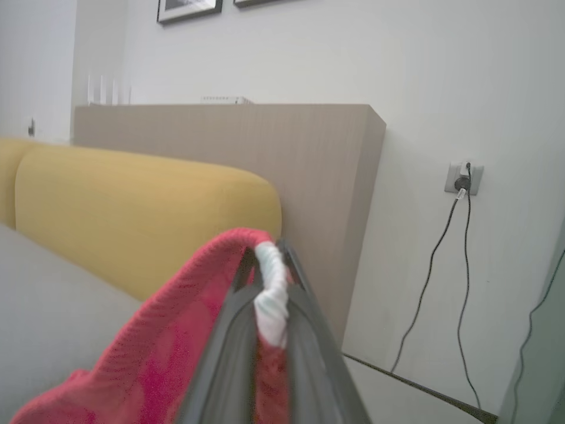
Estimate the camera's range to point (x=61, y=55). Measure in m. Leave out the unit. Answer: 1.416
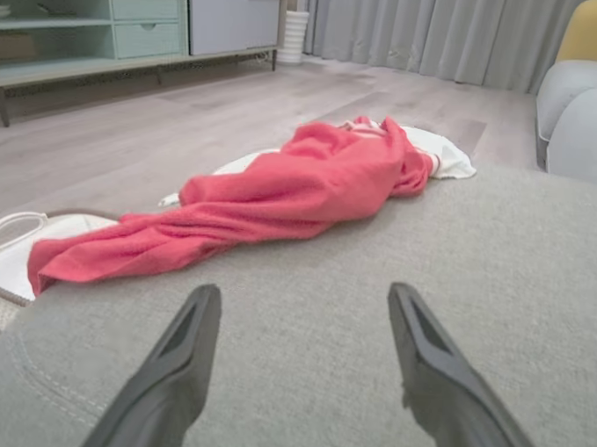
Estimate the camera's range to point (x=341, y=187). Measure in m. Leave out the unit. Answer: 0.288
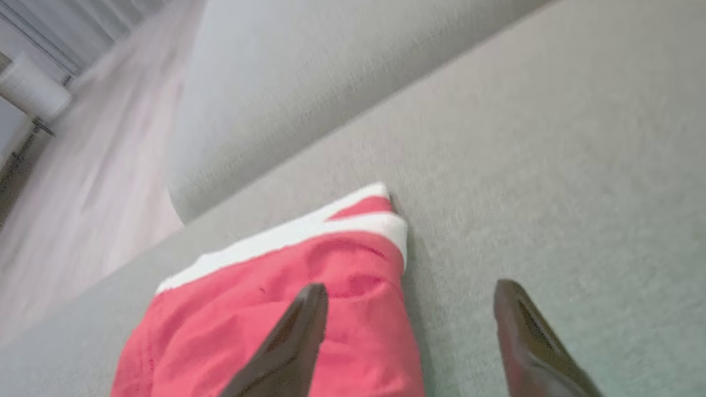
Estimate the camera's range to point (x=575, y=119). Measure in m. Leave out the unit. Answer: 0.218
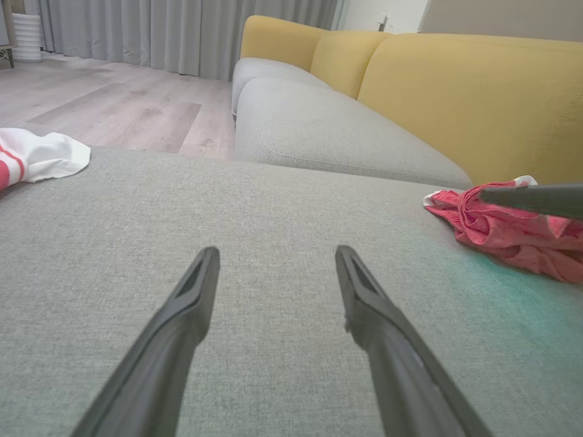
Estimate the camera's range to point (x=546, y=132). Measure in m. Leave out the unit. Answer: 0.668
